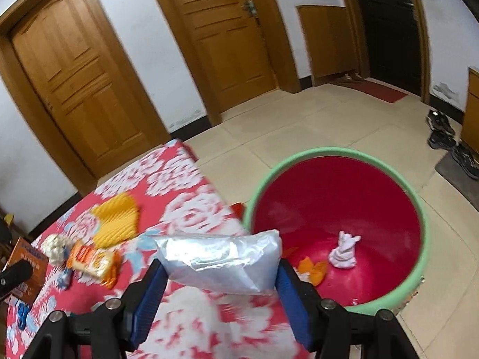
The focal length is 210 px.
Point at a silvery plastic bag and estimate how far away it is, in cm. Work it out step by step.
Position in the image: (222, 259)
Edges: (163, 267), (279, 262)
Span in pixels = √((279 − 163)² + (267 − 262)²) = 116 px
True span ≈ 6.1 cm
Distance = focal length × true span / span in pixels = 210 × 6.1 / 116 = 11.0 cm
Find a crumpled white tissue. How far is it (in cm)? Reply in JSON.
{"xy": [343, 250], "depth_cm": 37.3}
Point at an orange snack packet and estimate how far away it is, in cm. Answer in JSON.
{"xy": [94, 262], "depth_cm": 23.1}
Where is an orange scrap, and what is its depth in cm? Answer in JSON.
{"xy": [314, 269], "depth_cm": 40.4}
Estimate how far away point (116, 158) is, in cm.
183.0
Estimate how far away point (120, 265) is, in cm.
24.8
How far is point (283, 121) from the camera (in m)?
1.450
